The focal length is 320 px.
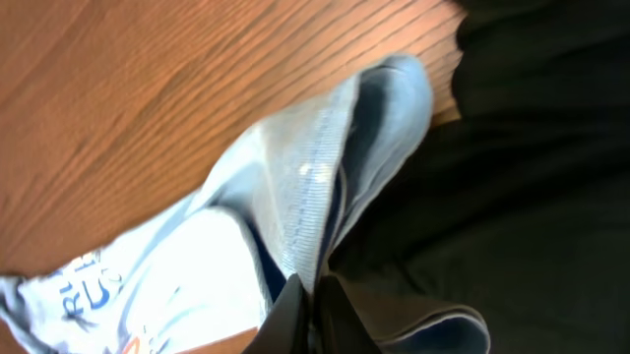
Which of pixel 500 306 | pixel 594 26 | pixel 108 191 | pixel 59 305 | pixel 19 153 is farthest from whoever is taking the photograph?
pixel 59 305

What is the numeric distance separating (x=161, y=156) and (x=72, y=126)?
12.6cm

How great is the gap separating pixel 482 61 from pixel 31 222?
545 mm

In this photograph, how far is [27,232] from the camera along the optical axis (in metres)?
0.430

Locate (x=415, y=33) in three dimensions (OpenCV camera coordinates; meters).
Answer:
(0.069, -0.094, 0.211)

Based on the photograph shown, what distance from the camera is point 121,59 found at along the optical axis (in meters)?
0.302

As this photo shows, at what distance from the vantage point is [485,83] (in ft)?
0.623

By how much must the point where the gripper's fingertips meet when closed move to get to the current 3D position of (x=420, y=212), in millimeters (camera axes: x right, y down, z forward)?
(77, -8, 131)

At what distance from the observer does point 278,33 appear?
0.243 metres

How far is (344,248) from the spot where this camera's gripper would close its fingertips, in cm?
17.3

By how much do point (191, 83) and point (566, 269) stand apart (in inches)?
12.60

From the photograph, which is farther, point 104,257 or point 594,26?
point 104,257

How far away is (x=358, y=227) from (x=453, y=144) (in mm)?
94

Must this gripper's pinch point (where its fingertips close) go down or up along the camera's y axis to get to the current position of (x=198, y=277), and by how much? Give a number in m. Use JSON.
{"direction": "down", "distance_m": 0.065}

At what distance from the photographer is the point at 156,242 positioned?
1.093ft

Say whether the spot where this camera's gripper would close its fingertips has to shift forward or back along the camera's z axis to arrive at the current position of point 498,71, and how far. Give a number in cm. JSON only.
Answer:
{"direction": "forward", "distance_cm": 9.1}

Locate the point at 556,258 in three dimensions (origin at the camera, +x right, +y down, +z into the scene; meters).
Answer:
(0.163, 0.055, 0.210)

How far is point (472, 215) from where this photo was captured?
0.695 feet

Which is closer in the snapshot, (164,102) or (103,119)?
(164,102)

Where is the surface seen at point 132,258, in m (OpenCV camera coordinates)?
(-0.201, 0.092, 0.355)

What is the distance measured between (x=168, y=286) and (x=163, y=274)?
0.014m

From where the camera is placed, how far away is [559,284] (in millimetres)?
215

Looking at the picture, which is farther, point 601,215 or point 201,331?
point 201,331

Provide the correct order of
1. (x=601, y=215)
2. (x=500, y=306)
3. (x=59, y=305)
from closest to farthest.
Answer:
(x=601, y=215)
(x=500, y=306)
(x=59, y=305)

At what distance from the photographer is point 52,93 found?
345 millimetres

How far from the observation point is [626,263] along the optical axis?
19.9cm

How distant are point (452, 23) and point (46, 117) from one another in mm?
422
